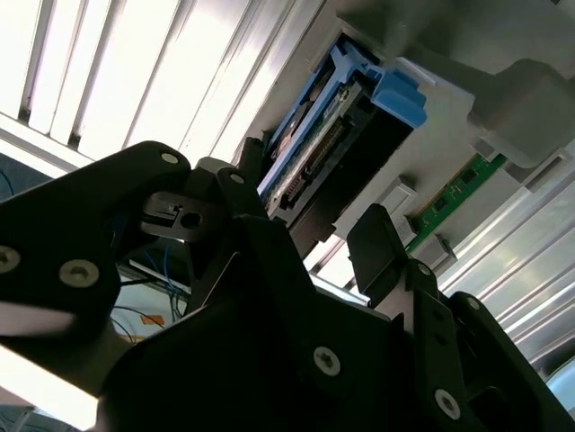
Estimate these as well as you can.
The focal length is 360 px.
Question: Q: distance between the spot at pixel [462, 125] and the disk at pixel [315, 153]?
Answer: 183 millimetres

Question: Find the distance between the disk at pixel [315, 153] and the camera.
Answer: 127 millimetres

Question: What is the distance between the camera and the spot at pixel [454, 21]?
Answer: 228 millimetres

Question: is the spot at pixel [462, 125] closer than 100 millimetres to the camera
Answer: No

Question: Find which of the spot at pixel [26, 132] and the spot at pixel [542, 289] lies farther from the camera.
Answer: The spot at pixel [542, 289]

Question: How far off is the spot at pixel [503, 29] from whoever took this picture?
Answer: 229 millimetres

